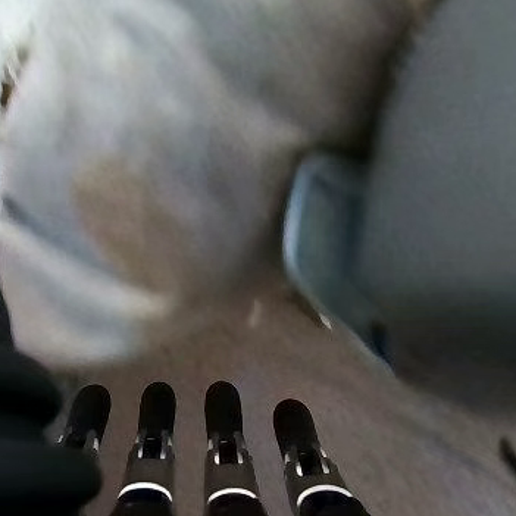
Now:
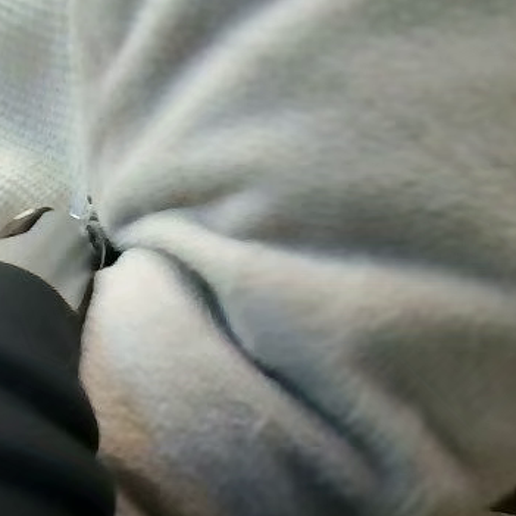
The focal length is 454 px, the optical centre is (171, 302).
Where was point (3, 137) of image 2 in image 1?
out of view
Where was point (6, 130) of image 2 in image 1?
out of view
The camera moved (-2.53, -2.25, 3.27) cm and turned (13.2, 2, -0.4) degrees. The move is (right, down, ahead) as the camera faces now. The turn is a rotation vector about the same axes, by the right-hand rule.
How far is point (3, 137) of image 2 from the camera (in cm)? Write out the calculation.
Match in image 1: out of view, so can't triangulate
Depth by eye ≈ 9.7 cm
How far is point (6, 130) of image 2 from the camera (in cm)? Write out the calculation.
Match in image 1: out of view, so can't triangulate
Depth by eye ≈ 9.7 cm
